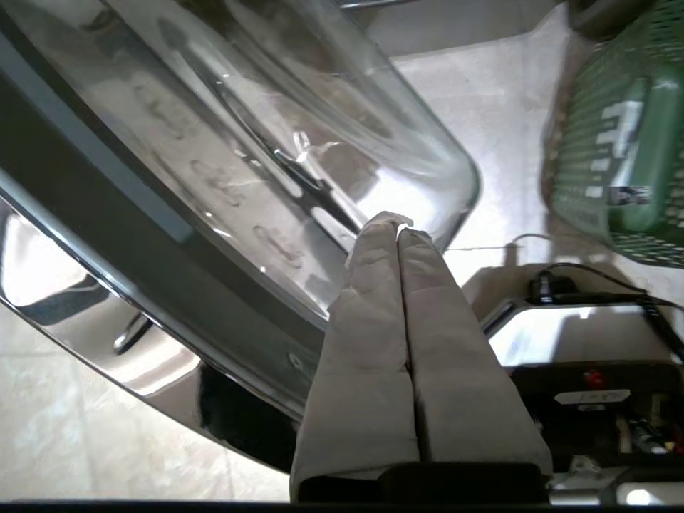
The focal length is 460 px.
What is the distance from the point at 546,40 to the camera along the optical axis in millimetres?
868

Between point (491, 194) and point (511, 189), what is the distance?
4.0cm

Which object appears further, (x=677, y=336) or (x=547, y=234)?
(x=547, y=234)

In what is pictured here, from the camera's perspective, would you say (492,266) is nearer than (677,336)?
No

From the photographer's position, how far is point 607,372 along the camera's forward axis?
0.685m

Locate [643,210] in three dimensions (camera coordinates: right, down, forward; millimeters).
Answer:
(578, -88, 876)

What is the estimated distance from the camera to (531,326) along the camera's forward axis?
711 mm

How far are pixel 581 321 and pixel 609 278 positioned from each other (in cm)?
26.3

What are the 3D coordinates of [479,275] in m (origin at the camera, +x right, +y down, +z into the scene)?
(0.278, 0.038, 0.931)

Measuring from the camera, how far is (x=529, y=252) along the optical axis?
0.918 metres

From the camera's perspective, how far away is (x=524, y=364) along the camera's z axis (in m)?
0.712

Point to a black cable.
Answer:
(677, 348)

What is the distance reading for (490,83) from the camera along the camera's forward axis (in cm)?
88.7

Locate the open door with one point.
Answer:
(182, 142)

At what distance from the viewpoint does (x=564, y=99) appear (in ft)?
2.859

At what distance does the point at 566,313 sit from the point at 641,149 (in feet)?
1.337

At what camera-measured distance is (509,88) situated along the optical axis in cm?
88.5

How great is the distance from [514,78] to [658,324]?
1.663 feet
